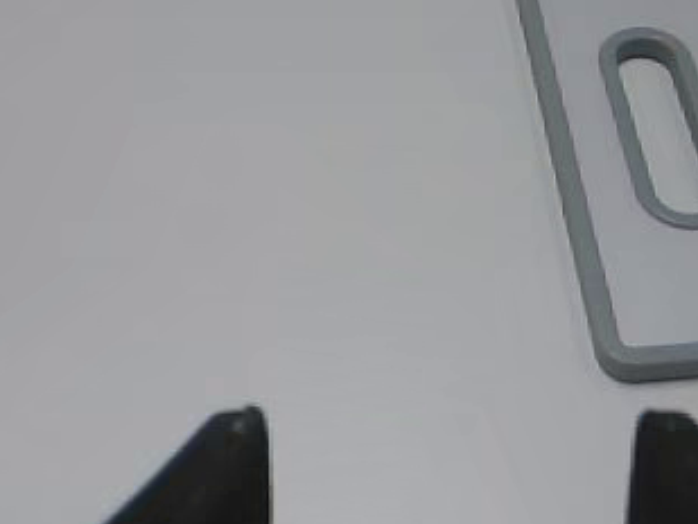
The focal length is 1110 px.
Operator: Is pixel 556,324 out past 640 millimetres from the camera?
Robot: No
Operator: Is pixel 588,500 out past 600 millimetres from the camera?
Robot: No
Operator: Is pixel 102,64 out past 900 millimetres from the camera?
Robot: No
Operator: Is pixel 407,107 out past 200 millimetres from the camera?
Robot: Yes
